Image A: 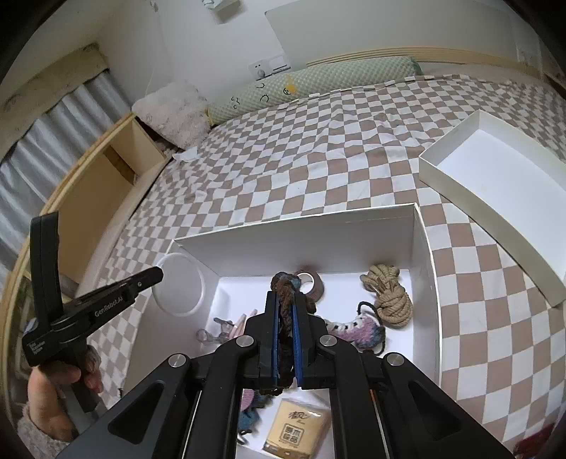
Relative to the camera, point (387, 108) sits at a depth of 460 millimetres.
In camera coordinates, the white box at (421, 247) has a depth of 160 millimetres.
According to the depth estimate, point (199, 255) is 312 millimetres from the camera.
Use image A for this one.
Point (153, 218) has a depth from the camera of 579 millimetres.
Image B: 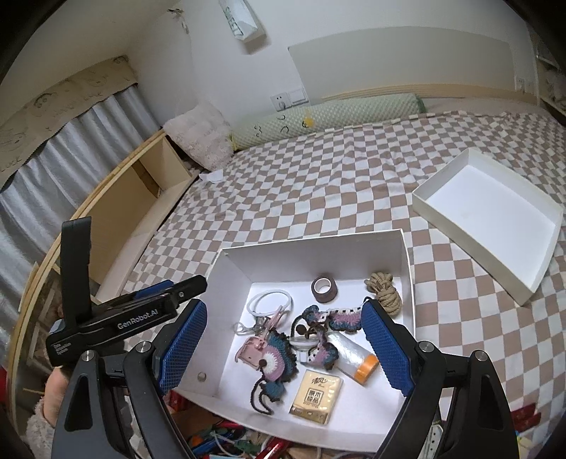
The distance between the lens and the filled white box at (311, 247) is 331 millimetres.
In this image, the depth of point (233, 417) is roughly 184 millimetres.
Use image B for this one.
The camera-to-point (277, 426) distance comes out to 196 millimetres.
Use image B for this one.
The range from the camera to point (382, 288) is 300 millimetres.
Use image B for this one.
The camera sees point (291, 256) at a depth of 360 millimetres.
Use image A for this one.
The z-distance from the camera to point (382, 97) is 503 millimetres.
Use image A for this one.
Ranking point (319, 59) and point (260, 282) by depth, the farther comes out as point (319, 59).
